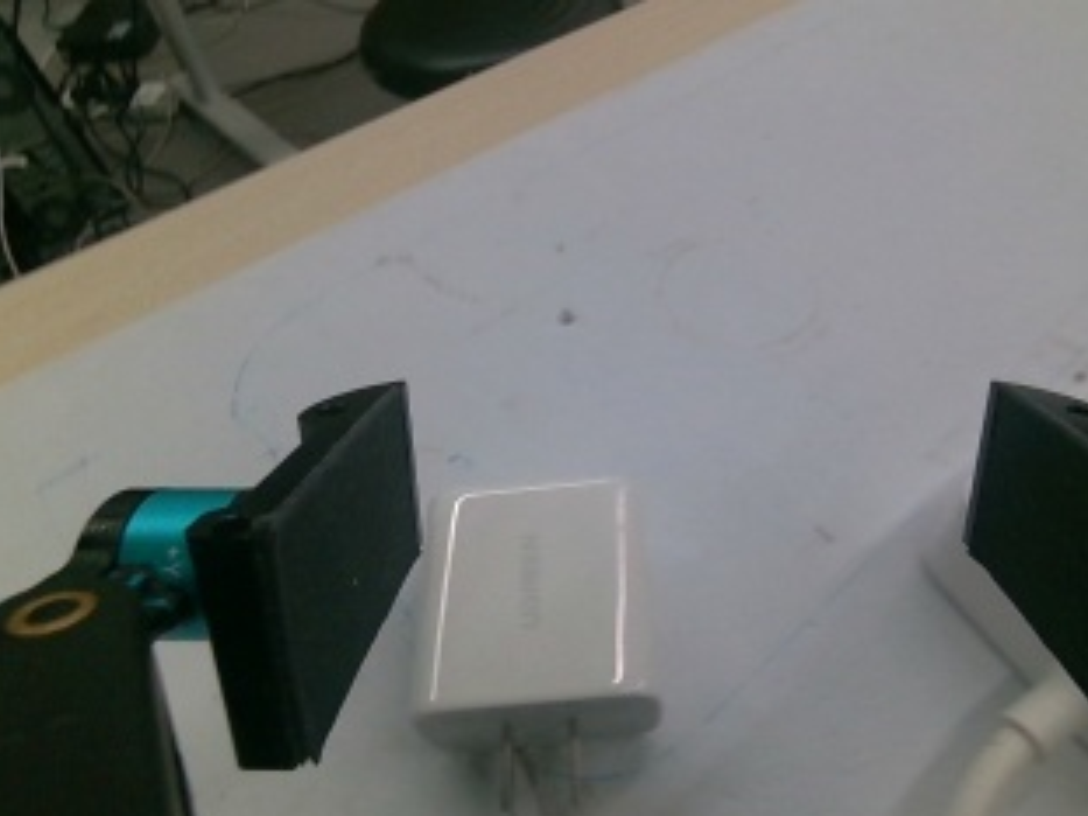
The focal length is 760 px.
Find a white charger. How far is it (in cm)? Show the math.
Position in the image: (537, 635)
Edges: (509, 493), (541, 743)
Size in pixels = √((541 − 509)² + (743 − 493)²) = 252 px
True size ≈ 5.0 cm
Distance from the camera = focal length × true size ÷ size in pixels = 760 × 5.0 ÷ 252 = 15.1 cm
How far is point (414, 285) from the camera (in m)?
0.246
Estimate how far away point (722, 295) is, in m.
0.239
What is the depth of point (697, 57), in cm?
32.9
